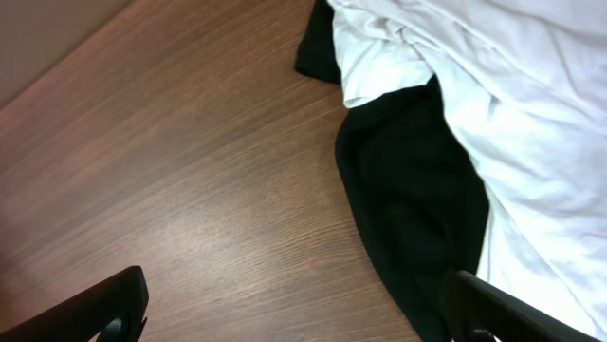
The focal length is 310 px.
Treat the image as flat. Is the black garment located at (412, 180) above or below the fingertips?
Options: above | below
above

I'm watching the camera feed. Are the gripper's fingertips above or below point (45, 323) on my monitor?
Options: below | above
above

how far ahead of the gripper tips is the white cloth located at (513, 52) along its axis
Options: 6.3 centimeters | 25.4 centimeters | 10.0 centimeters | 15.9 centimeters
15.9 centimeters

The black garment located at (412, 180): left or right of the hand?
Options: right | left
right

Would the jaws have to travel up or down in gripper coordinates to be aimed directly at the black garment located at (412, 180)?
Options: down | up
down

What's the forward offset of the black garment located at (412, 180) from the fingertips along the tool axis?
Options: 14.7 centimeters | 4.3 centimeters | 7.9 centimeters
14.7 centimeters

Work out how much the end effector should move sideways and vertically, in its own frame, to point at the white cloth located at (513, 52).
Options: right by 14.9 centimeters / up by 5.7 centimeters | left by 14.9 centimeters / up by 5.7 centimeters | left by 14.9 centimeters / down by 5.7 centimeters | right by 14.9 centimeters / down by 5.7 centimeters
right by 14.9 centimeters / up by 5.7 centimeters

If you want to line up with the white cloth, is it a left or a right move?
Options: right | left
right

